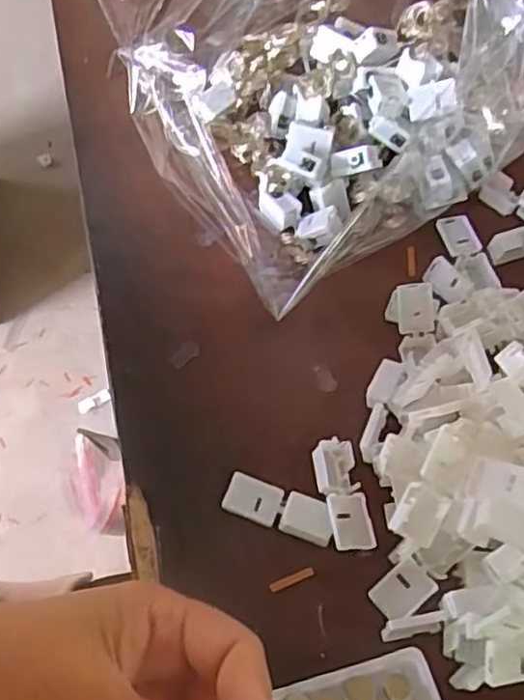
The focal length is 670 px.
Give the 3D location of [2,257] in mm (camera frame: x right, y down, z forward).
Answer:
(-515, -183, 1298)

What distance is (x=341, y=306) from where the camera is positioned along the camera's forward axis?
400mm

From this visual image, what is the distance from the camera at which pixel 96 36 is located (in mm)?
492

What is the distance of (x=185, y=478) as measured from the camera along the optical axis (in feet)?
1.108

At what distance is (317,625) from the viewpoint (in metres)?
0.309

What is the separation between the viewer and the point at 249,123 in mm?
439

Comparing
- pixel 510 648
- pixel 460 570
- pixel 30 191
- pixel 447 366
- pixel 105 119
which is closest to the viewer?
pixel 510 648

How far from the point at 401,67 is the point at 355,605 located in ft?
1.033

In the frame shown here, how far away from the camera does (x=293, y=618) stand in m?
0.310

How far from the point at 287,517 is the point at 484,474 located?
0.094m

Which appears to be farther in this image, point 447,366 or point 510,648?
point 447,366

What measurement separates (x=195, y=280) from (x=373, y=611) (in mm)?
205

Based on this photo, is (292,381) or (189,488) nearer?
(189,488)

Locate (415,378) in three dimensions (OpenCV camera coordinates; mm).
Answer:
(80, 15, 356)

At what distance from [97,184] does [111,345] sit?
0.392 feet

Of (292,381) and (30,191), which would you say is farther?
(30,191)

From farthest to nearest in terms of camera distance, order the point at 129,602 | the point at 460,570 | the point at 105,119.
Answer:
the point at 105,119, the point at 460,570, the point at 129,602

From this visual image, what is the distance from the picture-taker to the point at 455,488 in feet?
1.013

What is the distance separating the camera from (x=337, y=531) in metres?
0.319

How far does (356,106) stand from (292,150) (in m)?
0.057

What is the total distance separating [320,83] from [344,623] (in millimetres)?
320

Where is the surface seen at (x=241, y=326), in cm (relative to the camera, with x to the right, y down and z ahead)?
(-1.2, -1.3, 38.9)

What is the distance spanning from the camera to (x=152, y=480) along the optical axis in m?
0.334
